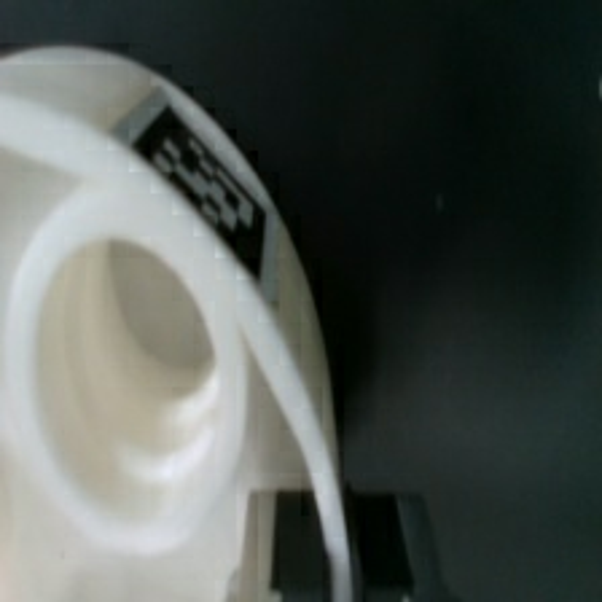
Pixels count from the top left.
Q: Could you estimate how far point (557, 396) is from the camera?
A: Approx. 0.095 metres
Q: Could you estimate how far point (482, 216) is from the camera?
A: Approx. 0.087 metres
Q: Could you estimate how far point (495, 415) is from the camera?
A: Approx. 0.096 metres
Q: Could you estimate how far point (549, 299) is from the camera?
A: Approx. 0.091 metres
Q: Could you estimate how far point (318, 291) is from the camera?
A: Approx. 0.090 metres
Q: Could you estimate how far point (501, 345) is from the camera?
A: Approx. 0.093 metres
